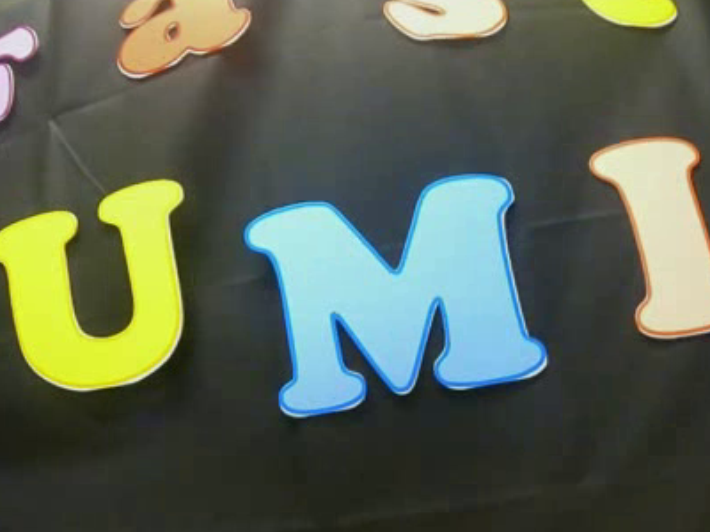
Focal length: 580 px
Query: How far away does the spot at pixel <373, 133> sit from the point where this was shot (cm)?
Result: 76.6 cm.
Query: How far away does the spot at pixel <98, 277> sit from the point where this was shot (cm)?
Result: 75.9 cm.
Query: How far away does the spot at pixel <487, 513> sit from the point where this was shot (cm)?
Result: 66.3 cm.
Query: How far away does the spot at pixel <84, 165> sit from the point where this was shot (cm)?
Result: 79.9 cm.
Query: How far away does the spot at pixel <481, 107> sit from the point where this was shot (cm)?
Result: 76.0 cm.
Query: How far away does the spot at pixel <419, 98> sit from the point where this was shot (cm)?
Result: 77.0 cm.
Query: Say how far the spot at pixel <98, 277> is from the spot at pixel <84, 165>. Use cm.
Result: 20.7 cm.
Query: Determine whether the spot at pixel <213, 165> is positioned at a distance of less than 110 cm from the camera.
Result: Yep.
